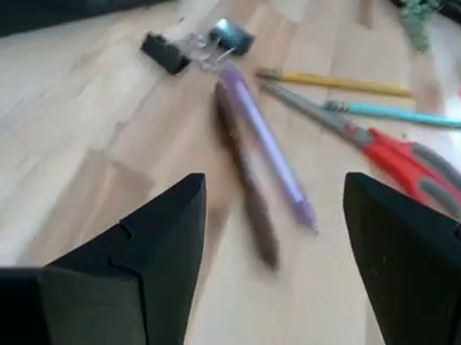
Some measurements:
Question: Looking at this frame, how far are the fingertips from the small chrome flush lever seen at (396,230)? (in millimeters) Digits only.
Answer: small chrome flush lever not found

Question: Where in the image can you see any pens?
Answer: (275,151)

